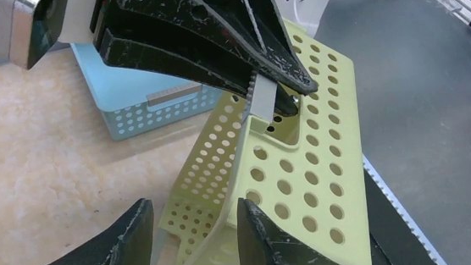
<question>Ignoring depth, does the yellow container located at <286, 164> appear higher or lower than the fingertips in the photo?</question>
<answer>higher</answer>
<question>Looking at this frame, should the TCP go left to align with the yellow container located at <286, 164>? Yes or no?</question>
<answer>no</answer>
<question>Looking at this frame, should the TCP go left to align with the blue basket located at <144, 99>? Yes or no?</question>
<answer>yes</answer>
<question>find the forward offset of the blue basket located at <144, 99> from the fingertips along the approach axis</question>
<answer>30 centimeters</answer>
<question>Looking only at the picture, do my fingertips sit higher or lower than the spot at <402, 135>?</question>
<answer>lower</answer>
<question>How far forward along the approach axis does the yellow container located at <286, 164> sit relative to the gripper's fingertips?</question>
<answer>4 centimeters</answer>
